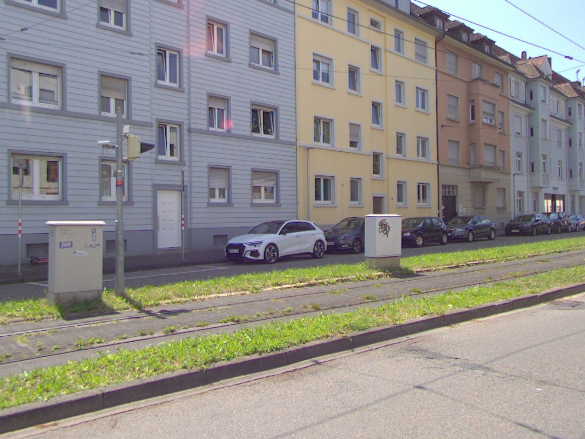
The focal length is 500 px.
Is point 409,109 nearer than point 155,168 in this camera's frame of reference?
No

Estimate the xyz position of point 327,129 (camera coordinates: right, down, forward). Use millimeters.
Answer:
(1861, -4649, 26741)

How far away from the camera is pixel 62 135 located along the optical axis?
52.5 ft

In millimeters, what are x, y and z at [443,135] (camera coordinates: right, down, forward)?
(10629, -5772, 36053)

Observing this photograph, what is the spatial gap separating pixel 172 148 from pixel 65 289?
13.8 metres

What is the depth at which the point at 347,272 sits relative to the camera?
484 inches

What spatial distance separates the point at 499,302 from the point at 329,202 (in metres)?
18.1

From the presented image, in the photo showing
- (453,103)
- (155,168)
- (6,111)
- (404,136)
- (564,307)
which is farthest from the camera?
(453,103)

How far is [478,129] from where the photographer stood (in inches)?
1514

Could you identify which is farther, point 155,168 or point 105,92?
point 155,168

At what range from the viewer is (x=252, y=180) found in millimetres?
22699

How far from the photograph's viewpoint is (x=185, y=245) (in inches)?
772

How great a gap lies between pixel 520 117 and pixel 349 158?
26955 millimetres

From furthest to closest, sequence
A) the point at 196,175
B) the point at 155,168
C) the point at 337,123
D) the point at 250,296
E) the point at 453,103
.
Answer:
the point at 453,103, the point at 337,123, the point at 196,175, the point at 155,168, the point at 250,296

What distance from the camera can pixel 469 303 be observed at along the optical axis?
8015 mm

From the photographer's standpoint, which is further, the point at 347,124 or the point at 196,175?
the point at 347,124

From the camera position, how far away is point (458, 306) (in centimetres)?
789

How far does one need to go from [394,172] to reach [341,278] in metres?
20.5

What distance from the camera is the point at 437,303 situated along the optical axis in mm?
7903

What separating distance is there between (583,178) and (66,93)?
63663mm

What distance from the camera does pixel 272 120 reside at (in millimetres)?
23582

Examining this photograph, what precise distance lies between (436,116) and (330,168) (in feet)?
41.4

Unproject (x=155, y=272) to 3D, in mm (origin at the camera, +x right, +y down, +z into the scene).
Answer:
(-3727, 1397, 13296)
